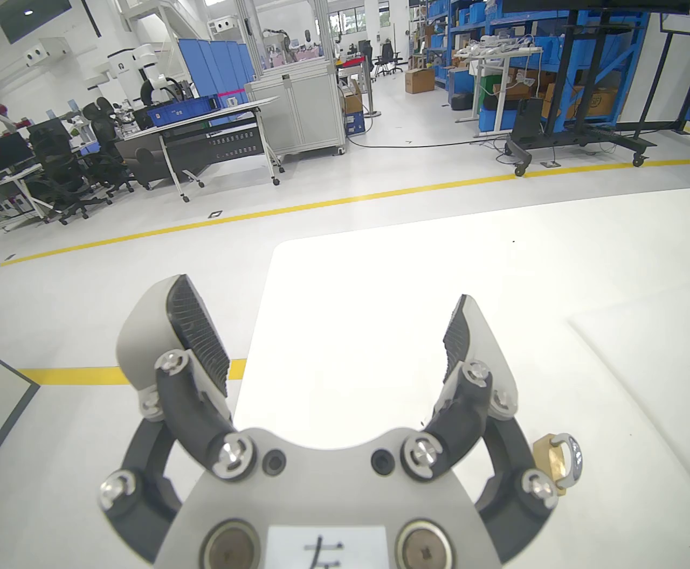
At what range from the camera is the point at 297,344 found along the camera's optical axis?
34.3 cm

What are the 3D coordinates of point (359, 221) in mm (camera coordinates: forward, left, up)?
(1932, -184, 475)

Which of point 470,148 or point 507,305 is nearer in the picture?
point 507,305

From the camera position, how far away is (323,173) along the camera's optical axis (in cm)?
273.7

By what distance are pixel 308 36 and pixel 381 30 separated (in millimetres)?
4629

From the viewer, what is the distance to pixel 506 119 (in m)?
2.648

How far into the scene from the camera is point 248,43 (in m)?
2.529

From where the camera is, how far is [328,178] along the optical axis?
2.631m

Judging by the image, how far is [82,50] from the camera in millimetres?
4483

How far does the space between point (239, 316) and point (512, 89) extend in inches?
132.29

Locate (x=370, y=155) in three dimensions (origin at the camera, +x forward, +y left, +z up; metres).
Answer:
(2.882, -0.398, 1.464)

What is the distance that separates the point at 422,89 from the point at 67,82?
6838 mm

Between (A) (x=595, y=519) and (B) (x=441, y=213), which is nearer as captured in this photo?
(A) (x=595, y=519)

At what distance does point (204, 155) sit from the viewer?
270.8 cm

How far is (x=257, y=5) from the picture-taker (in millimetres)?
2557

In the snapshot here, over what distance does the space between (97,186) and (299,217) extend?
13.136ft

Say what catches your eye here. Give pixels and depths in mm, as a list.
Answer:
- brass-yellow padlock (554, 467): 190 mm
- silver shackle (574, 457): 182 mm

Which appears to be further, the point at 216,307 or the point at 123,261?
the point at 123,261
